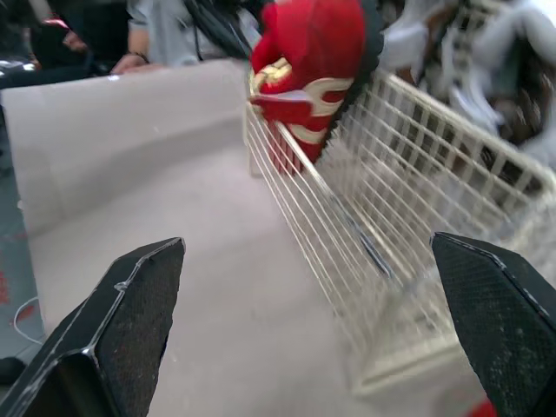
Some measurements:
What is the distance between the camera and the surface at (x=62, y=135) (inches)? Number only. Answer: 15.9
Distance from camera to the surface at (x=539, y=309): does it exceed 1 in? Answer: Yes.
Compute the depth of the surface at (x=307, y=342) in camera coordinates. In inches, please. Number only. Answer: 8.6
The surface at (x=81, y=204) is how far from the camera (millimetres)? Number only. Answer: 313
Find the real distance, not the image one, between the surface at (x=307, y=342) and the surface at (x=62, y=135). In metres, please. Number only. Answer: 0.372
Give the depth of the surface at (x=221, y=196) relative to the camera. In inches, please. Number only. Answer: 12.8
